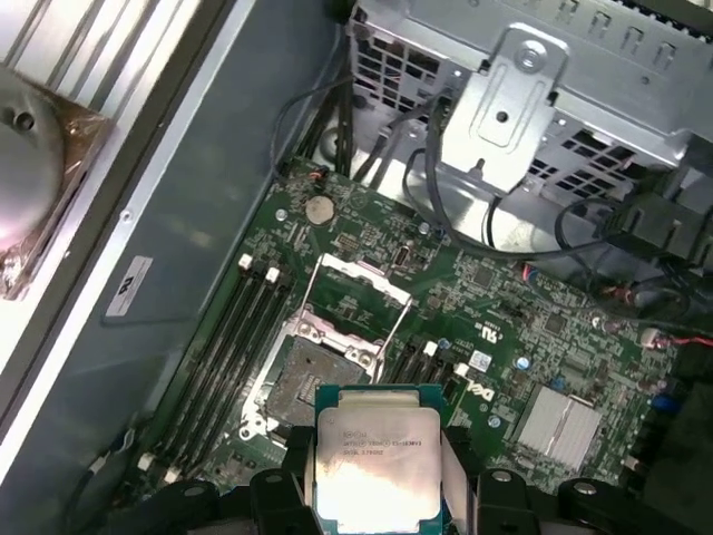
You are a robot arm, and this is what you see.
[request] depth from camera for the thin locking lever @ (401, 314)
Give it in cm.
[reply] around 30.4 cm
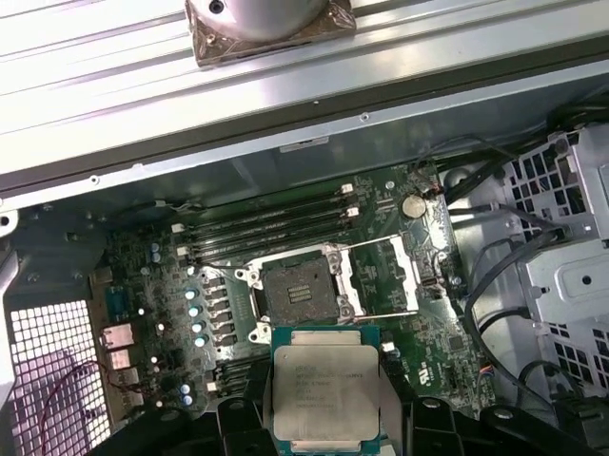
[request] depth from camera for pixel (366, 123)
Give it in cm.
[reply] around 18.7 cm
